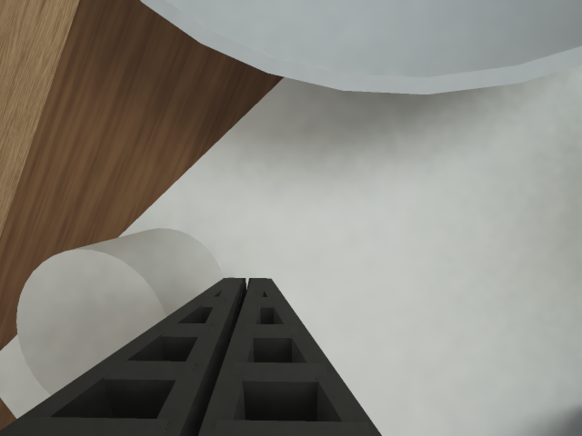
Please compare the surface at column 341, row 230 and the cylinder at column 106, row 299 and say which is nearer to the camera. the cylinder at column 106, row 299
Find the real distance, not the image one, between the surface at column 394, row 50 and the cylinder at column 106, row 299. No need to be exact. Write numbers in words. one hundred millimetres
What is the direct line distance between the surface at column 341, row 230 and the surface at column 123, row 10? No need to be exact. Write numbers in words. one hundred ten millimetres
